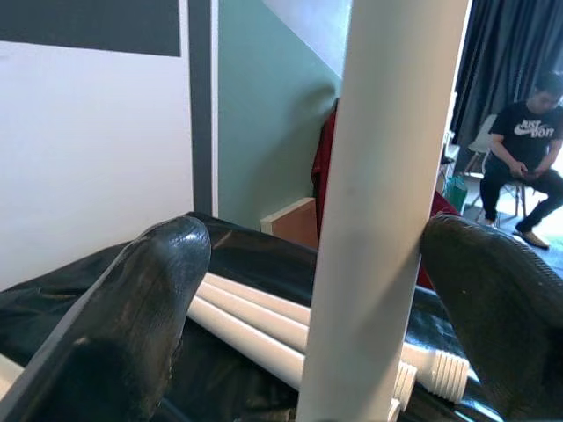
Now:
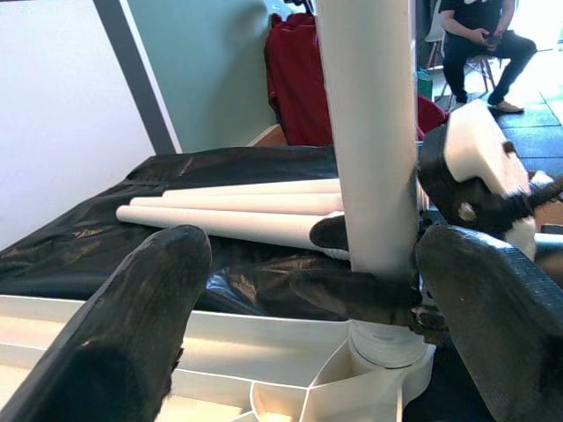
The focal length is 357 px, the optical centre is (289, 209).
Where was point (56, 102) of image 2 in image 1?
[123, 140]
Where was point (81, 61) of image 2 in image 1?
[158, 108]
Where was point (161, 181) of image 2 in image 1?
hidden
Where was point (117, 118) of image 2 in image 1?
[171, 164]
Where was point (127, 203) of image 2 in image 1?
hidden
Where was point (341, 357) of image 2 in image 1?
out of view
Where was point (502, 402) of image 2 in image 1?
on the gripper
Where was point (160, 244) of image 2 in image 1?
on the gripper
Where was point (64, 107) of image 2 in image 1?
[128, 146]
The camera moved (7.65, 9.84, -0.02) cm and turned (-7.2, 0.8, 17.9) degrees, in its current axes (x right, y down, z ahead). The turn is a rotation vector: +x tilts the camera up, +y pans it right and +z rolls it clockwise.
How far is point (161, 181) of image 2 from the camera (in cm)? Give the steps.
Same point in image 1: hidden, so can't triangulate
Estimated depth: about 68.0 cm
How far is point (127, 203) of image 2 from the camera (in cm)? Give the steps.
Same point in image 1: hidden, so can't triangulate
Estimated depth: about 59.0 cm
